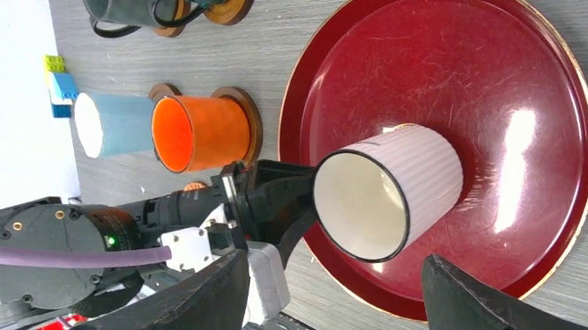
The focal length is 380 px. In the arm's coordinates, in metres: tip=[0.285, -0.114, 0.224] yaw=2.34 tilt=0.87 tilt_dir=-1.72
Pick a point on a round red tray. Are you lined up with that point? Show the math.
Round red tray: pixel (459, 66)
Going straight down, the gripper lands at: (486, 191)
Error right in the image ≈ -0.029 m
Error up in the image ≈ 0.101 m
Image right, in the arm's axes = (cos(yaw), sin(yaw)) = (cos(2.34), sin(2.34)) = (-0.696, 0.718)
Image up, in the arm's axes = (-sin(yaw), cos(yaw)) = (-0.718, -0.696)
Move = error right × image right + error up × image up = -0.029 × (-0.696, 0.718) + 0.101 × (-0.718, -0.696) = (-0.052, -0.091) m
Target = tip + move = (0.285, -0.114) + (-0.052, -0.091) = (0.233, -0.205) m
Length of the move = √((-0.052)² + (-0.091)²) = 0.105 m
Lined up (within 0.02 m)? 0.105 ≥ 0.02, so no
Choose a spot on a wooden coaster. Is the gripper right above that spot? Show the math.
Wooden coaster: pixel (233, 92)
Going straight down, the gripper lands at: (486, 191)
Error right in the image ≈ -0.316 m
Error up in the image ≈ 0.095 m
Image right, in the arm's axes = (cos(yaw), sin(yaw)) = (cos(2.34), sin(2.34)) = (-0.696, 0.718)
Image up, in the arm's axes = (-sin(yaw), cos(yaw)) = (-0.718, -0.696)
Move = error right × image right + error up × image up = -0.316 × (-0.696, 0.718) + 0.095 × (-0.718, -0.696) = (0.152, -0.293) m
Target = tip + move = (0.285, -0.114) + (0.152, -0.293) = (0.437, -0.407) m
Length of the move = √(0.152² + (-0.293)²) = 0.330 m
Lined up (within 0.02 m)? 0.330 ≥ 0.02, so no
